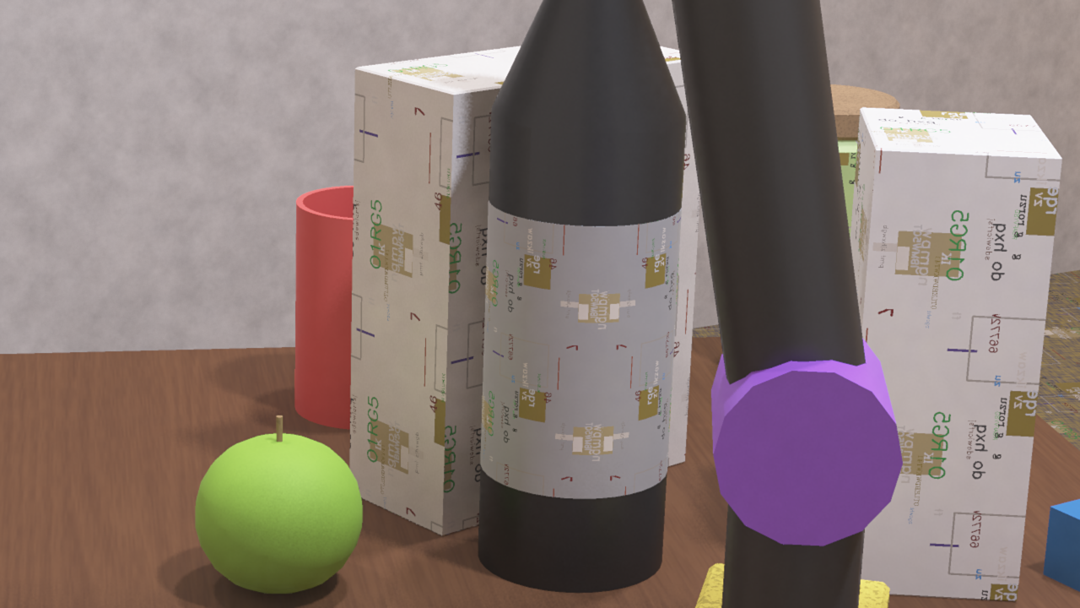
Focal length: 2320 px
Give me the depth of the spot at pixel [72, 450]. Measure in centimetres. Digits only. 105
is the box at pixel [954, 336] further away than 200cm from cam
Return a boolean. False
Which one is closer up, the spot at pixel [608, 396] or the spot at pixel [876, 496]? spot at pixel [876, 496]
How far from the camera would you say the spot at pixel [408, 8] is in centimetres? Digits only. 386
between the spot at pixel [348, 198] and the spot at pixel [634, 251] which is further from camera spot at pixel [348, 198]
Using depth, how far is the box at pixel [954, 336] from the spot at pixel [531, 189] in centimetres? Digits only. 17
